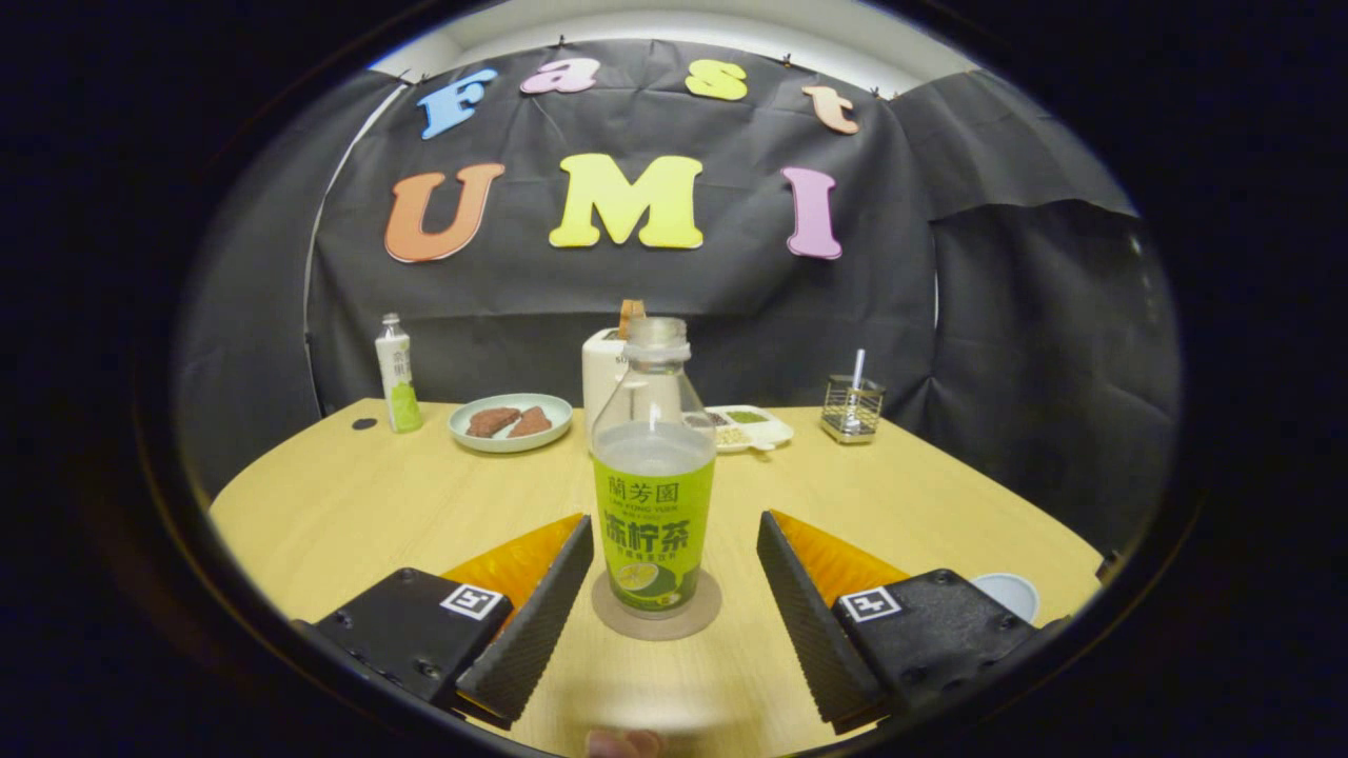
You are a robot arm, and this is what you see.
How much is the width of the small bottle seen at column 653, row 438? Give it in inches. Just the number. 2.2
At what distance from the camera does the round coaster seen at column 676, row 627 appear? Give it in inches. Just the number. 6.5
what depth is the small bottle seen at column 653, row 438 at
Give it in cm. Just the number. 14.6
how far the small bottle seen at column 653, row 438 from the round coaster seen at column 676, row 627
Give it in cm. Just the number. 15.6
